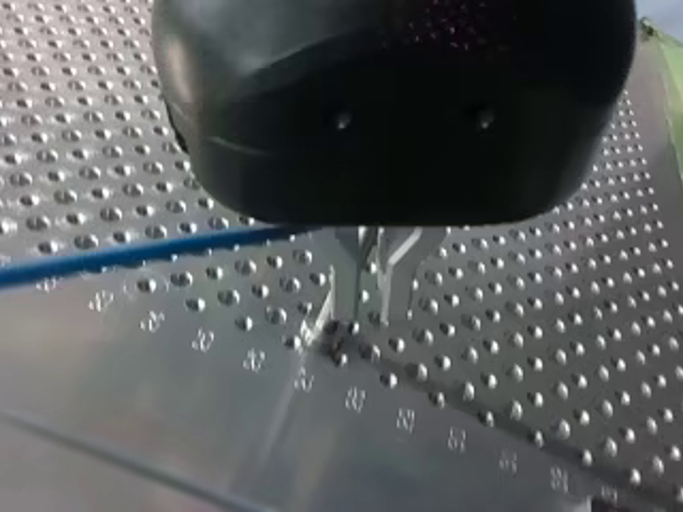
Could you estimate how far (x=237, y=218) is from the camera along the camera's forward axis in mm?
290

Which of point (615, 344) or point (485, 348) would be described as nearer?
point (485, 348)

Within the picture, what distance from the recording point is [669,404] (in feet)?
0.94

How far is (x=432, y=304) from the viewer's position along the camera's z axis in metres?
0.29

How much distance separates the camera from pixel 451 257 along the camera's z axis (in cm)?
31.7

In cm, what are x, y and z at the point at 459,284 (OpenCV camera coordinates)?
(5.5, 1.3, 30.3)

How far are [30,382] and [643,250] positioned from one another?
324mm

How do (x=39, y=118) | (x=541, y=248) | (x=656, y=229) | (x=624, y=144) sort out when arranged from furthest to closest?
(x=624, y=144), (x=656, y=229), (x=541, y=248), (x=39, y=118)

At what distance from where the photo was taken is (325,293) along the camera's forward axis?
272 millimetres

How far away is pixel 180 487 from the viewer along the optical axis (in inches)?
7.56

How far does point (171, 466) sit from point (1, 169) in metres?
0.15

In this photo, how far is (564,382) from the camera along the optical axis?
27.6 cm

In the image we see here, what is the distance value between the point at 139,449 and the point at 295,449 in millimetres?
50

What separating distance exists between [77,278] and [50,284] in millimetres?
10

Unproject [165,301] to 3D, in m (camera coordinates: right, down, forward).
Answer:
(-0.067, 0.017, 0.243)

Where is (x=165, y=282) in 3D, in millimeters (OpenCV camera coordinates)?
(-69, 10, 250)

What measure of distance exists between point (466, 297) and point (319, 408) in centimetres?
10.1

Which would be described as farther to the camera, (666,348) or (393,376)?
(666,348)

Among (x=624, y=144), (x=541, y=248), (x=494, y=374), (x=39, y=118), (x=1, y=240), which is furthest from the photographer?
(x=624, y=144)

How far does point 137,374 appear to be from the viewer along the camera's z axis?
0.22m

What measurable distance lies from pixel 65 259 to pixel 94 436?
0.08 meters

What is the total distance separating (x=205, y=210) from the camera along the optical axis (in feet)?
0.95

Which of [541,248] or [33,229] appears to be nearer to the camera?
[33,229]
